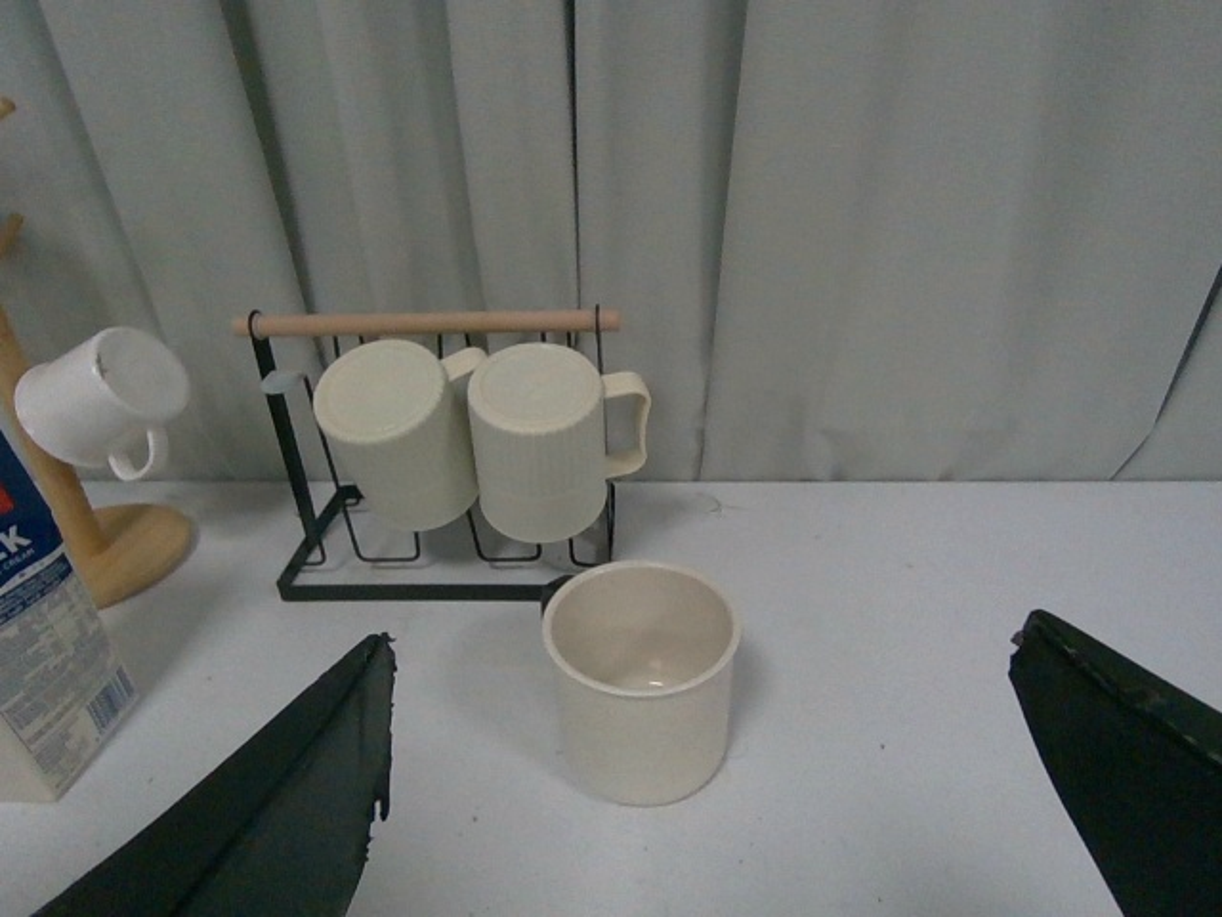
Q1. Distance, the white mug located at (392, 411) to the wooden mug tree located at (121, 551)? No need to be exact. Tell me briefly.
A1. ~0.28 meters

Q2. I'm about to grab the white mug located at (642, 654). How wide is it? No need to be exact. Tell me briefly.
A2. Looks like 0.08 meters.

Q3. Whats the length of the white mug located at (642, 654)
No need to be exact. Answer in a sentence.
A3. It comes to about 0.12 meters.

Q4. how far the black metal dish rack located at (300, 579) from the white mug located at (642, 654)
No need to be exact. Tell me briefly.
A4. Just about 0.25 meters.

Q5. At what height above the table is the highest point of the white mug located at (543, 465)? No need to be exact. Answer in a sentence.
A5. Its top is 0.17 meters up.

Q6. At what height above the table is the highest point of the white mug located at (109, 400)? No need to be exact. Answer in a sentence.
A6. It reaches 0.17 meters.

